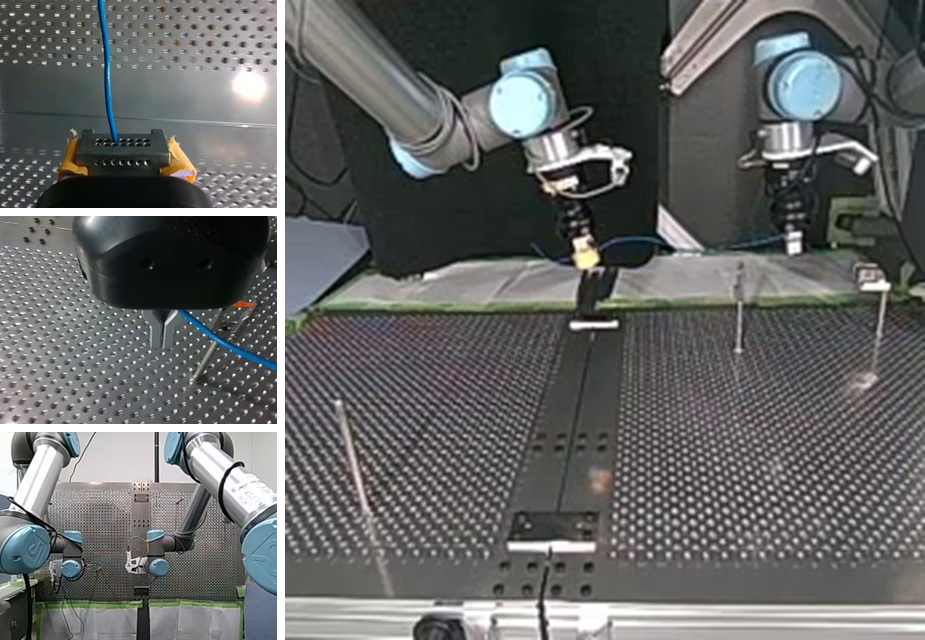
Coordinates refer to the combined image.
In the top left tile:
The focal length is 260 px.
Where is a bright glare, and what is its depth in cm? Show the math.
Location: (249, 86)
Opposite edges: (232, 80), (266, 91)
Apparent size = sqrt((266 - 232)^2 + (91 - 80)^2) = 36 px
Actual size ≈ 4.5 cm
Distance from the camera = focal length * actual size / apparent size = 260 * 4.5 / 36 = 32.5 cm
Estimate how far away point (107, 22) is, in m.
0.330
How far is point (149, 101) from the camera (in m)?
0.344
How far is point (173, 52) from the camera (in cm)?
33.0
